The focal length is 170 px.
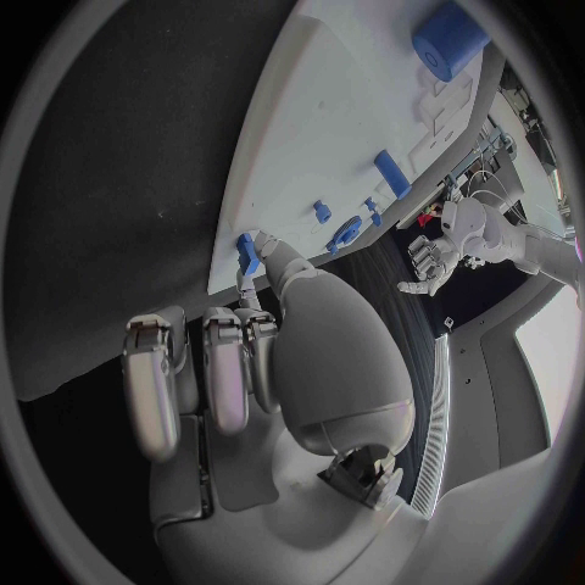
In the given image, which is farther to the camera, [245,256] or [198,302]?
[198,302]

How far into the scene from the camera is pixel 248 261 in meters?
0.13

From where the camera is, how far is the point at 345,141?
3.57 inches

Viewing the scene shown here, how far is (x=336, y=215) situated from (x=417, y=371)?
1707mm

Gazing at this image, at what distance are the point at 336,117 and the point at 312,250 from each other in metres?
0.22

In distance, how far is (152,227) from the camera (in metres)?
0.08

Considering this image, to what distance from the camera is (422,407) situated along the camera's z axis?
1092 mm

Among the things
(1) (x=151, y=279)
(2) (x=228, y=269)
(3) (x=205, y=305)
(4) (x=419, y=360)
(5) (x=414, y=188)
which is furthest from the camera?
(4) (x=419, y=360)

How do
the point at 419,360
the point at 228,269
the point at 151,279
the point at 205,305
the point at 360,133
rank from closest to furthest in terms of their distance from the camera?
1. the point at 360,133
2. the point at 151,279
3. the point at 228,269
4. the point at 205,305
5. the point at 419,360

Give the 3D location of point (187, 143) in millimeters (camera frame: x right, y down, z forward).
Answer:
(-52, -61, 61)

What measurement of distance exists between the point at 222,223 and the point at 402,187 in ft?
0.50

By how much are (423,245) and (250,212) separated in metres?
0.38

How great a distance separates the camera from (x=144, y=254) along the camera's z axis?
0.09 metres

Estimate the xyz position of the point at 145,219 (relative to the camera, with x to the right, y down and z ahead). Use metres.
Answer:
(-0.090, -0.037, 0.076)

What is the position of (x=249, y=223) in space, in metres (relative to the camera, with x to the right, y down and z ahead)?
(-0.027, -0.039, 0.110)

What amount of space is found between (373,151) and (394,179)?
0.03 m

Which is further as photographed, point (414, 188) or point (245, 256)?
point (414, 188)

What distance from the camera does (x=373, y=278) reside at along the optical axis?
122.5cm

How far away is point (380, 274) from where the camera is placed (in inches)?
53.68

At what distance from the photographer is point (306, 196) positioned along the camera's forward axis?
123 mm

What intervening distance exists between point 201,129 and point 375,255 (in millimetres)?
1694

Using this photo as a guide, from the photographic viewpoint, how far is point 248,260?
0.431ft

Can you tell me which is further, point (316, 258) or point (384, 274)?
point (384, 274)
